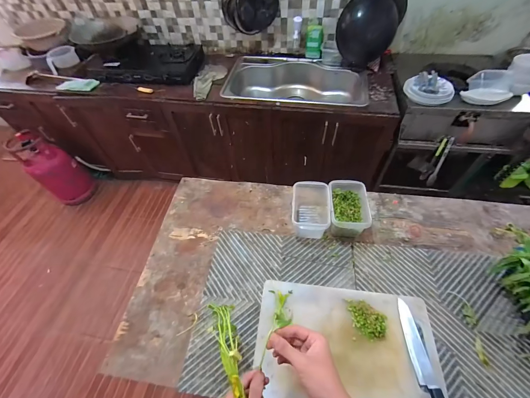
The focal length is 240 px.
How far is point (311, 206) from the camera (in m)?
0.677
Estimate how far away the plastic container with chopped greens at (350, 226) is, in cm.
72.0
